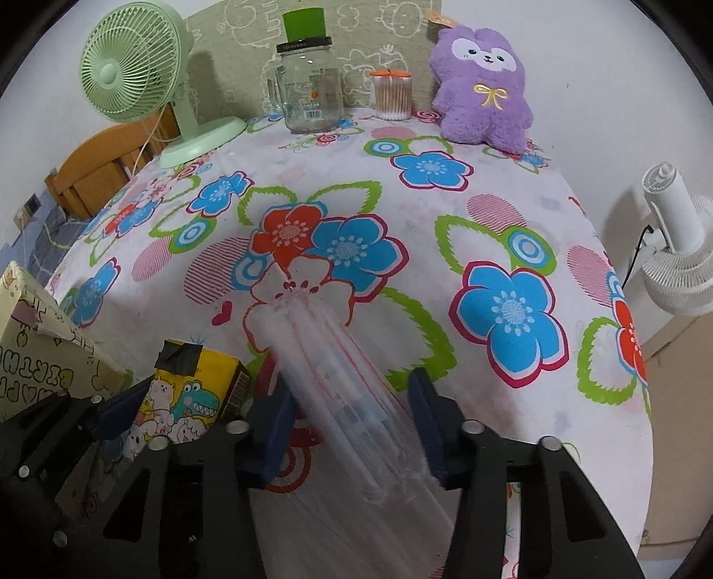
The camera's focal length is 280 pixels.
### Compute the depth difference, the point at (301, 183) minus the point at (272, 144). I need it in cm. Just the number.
-7.6

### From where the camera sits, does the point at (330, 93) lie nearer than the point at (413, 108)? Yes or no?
yes

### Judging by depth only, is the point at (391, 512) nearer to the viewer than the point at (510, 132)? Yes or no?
yes

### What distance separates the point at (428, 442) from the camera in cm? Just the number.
8.1

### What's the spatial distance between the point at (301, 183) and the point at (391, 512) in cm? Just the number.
26.0

